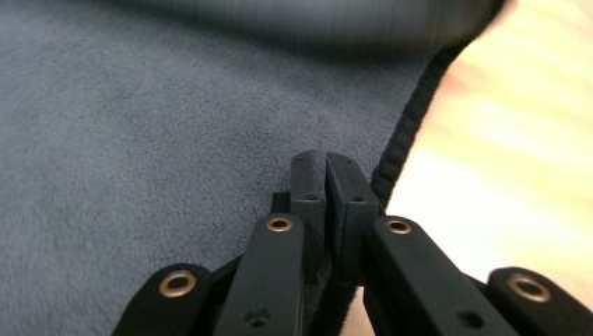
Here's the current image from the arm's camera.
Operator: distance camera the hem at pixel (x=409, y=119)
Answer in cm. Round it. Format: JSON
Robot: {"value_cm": 14}
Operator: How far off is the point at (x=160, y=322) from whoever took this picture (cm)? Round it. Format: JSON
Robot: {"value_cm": 5}
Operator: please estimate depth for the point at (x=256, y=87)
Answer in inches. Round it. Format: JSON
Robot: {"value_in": 6}
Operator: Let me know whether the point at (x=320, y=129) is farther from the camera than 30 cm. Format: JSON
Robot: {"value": false}
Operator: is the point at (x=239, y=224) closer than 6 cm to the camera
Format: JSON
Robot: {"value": false}
